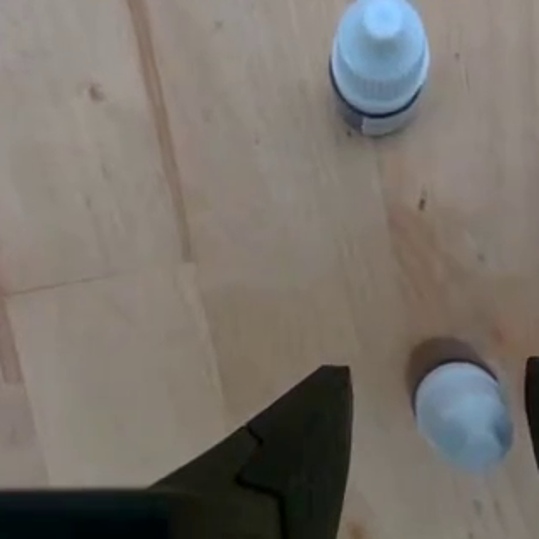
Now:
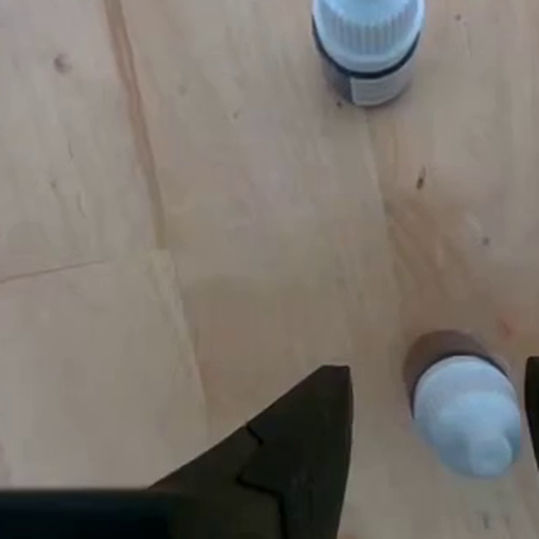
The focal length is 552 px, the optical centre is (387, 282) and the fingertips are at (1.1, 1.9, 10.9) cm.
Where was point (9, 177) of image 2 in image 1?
[47, 194]
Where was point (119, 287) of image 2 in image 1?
[148, 295]
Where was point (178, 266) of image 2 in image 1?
[200, 275]
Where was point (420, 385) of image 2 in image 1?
[421, 388]
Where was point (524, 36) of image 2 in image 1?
[516, 73]
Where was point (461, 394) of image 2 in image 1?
[458, 396]
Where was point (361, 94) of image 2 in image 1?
[371, 127]
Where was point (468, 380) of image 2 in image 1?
[464, 384]
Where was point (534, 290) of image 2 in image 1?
[524, 301]
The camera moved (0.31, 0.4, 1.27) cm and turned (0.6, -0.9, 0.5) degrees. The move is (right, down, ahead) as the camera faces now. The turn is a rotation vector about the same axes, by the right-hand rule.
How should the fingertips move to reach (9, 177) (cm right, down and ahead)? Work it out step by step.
Match in image 1: (47, 194)
Lens distortion: small
Without the rotation = (47, 194) rotated by (-0.6, 0.9, -0.5) degrees = (59, 204)
Disparity in x = 59 − 9 = 50 px
Pixels from centre = 59 − 387 = -328 px
Depth = (focal length × move right − pixels from centre × move ahead) / disparity = (552 × 0.31 − (-328) × 1.27) / 50 = (171.12 − (-416.56)) / 50 = 587.68 / 50 = 11.8 cm
Right of the camera = (x − centre x) × depth / focal length = (9 − 387) × 11.8 / 552 = -8.1 cm
Down from the camera = (y − centre y) × depth / focal length = (177 − 282) × 11.8 / 552 = -2.2 cm
From the fingertips = (right, down, depth) − fingertips = (-8.1, -2.2, 11.8) − (1.1, 1.9, 10.9) = (-9.2, -4.1, 0.9) cm
Is that point where the fingertips would close? no
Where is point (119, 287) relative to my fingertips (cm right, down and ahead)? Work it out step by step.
Match in image 1: (148, 295)
Lens distortion: small
Without the rotation = (148, 295) rotated by (-0.6, 0.9, -0.5) degrees = (158, 303)
Disparity in x = 158 − 119 = 39 px
Pixels from centre = 158 − 387 = -229 px
Depth = (focal length × move right − pixels from centre × move ahead) / disparity = (552 × 0.31 − (-229) × 1.27) / 39 = (171.12 − (-290.83)) / 39 = 461.95 / 39 = 11.8 cm
Right of the camera = (x − centre x) × depth / focal length = (119 − 387) × 11.8 / 552 = -5.7 cm
Down from the camera = (y − centre y) × depth / focal length = (287 − 282) × 11.8 / 552 = 0.1 cm
From the fingertips = (right, down, depth) − fingertips = (-5.7, 0.1, 11.8) − (1.1, 1.9, 10.9) = (-6.8, -1.8, 0.9) cm
Is that point where the fingertips would close? no
